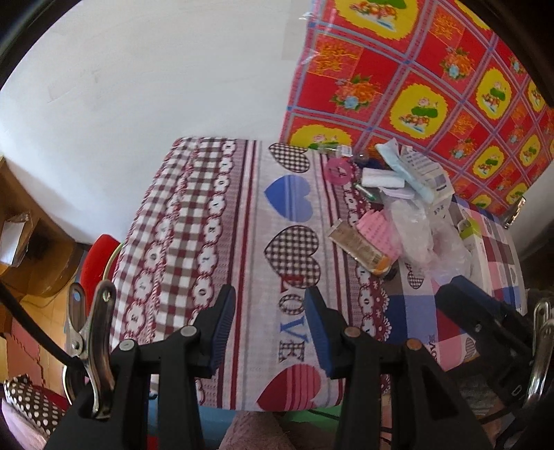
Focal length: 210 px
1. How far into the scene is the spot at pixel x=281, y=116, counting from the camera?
0.309 m.
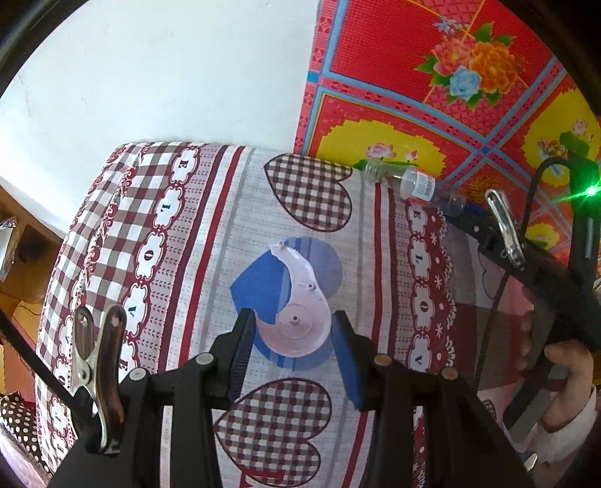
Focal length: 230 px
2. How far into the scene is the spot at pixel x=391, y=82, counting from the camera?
0.250 m.
